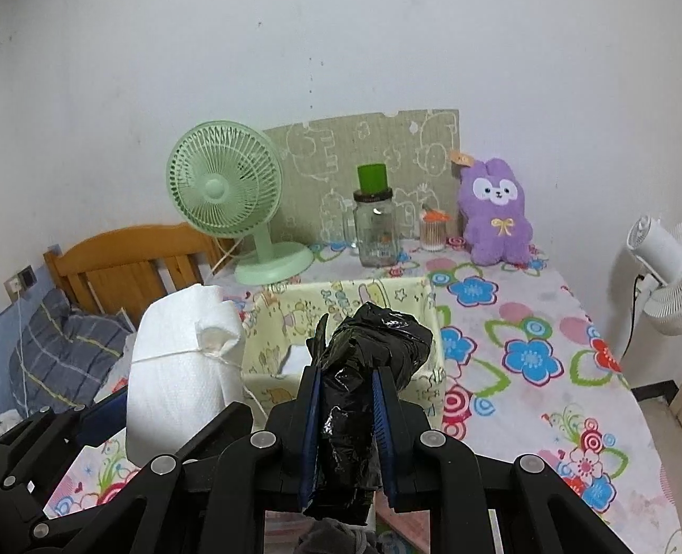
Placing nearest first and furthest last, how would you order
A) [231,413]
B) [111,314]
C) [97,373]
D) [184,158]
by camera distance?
[231,413] → [184,158] → [97,373] → [111,314]

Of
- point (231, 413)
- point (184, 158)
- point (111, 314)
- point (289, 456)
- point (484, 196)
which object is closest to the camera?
point (289, 456)

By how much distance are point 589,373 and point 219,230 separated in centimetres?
62.0

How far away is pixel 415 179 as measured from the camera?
0.66 metres

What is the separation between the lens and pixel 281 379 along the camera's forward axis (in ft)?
0.81

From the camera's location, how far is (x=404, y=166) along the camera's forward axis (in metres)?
0.66

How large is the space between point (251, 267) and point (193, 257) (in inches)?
11.45

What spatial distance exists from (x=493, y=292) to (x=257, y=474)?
0.49 m

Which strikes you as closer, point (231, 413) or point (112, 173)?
point (231, 413)

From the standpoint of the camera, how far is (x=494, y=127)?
1.886ft

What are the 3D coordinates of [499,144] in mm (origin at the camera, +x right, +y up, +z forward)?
(332, 284, 590)

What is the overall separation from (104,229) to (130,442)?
1.03 metres

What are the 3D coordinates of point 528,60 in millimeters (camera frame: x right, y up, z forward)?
(385, 458, 481)

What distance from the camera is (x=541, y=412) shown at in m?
0.27

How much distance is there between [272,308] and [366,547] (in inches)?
11.15

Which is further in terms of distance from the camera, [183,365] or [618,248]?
[618,248]

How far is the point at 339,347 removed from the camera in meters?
0.13

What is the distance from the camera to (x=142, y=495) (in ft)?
0.16

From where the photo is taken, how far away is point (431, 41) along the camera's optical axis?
1.678ft

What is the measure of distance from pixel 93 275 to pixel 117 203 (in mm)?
341

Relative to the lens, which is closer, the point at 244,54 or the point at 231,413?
the point at 231,413

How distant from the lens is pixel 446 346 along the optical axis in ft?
1.29

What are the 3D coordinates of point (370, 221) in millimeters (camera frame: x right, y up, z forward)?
(52, 99, 579)
